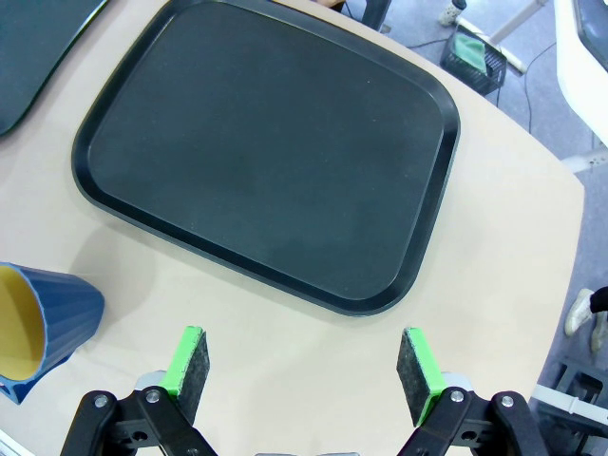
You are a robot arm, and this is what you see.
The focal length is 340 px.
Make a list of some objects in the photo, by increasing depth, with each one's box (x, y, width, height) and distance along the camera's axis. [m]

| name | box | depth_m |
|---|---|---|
| blue cup | [0, 262, 104, 142] | 0.159 |
| black serving tray | [73, 0, 386, 315] | 0.311 |
| green cloth | [453, 33, 34, 42] | 1.305 |
| black plastic basket | [440, 27, 66, 68] | 1.337 |
| white shoe | [564, 289, 30, 47] | 1.355 |

